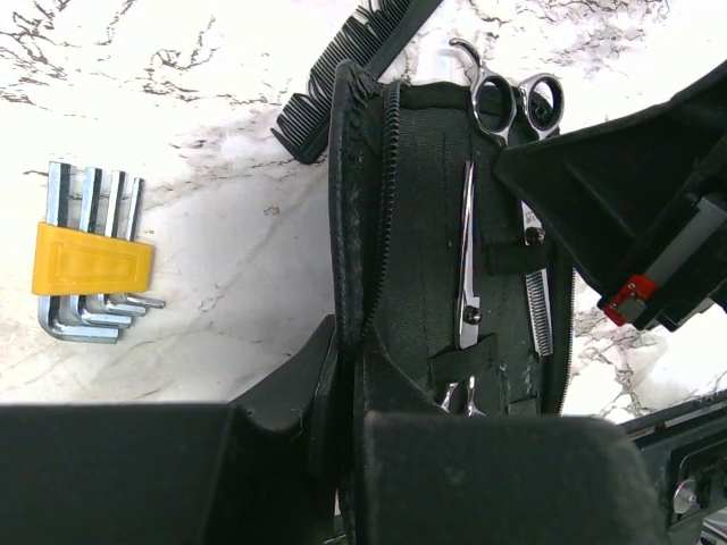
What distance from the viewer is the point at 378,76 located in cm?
18.0

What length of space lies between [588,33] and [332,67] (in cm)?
14.4

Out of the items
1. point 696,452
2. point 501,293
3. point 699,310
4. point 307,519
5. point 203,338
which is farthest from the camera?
point 696,452

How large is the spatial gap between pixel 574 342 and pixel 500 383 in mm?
66

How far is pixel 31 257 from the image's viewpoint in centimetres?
14.5

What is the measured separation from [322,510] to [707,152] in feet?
0.460

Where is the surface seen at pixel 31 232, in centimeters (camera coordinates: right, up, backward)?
(-10.9, 1.5, -14.4)

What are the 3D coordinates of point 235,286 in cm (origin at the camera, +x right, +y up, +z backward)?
(-5.2, -0.3, -17.5)

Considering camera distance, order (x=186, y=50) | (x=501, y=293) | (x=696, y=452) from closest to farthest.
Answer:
(x=186, y=50) → (x=501, y=293) → (x=696, y=452)

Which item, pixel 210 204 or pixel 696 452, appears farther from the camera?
pixel 696 452

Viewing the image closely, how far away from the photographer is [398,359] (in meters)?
0.202

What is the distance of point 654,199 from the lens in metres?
0.143

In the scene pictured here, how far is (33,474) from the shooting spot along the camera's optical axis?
3.1 cm

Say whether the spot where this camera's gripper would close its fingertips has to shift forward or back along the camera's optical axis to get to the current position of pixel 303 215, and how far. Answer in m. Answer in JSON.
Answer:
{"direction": "forward", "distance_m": 0.032}

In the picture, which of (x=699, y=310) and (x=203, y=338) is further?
(x=203, y=338)

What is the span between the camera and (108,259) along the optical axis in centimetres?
14.9

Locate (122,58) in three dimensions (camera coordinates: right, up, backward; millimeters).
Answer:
(-80, 72, -145)

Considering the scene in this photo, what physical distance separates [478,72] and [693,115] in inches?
3.88

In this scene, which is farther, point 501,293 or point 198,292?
point 501,293

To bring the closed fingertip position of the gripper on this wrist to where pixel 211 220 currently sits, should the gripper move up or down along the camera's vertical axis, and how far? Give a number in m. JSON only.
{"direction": "up", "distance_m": 0.040}

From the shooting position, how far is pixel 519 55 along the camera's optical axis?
0.688 feet

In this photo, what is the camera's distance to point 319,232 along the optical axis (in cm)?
18.5

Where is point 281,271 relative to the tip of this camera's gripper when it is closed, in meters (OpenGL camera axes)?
(-0.028, 0.021, -0.033)

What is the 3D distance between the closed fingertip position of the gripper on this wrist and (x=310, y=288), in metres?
0.045

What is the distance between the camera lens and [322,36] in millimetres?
170

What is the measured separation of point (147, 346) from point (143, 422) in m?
0.148

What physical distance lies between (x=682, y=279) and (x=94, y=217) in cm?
18.5
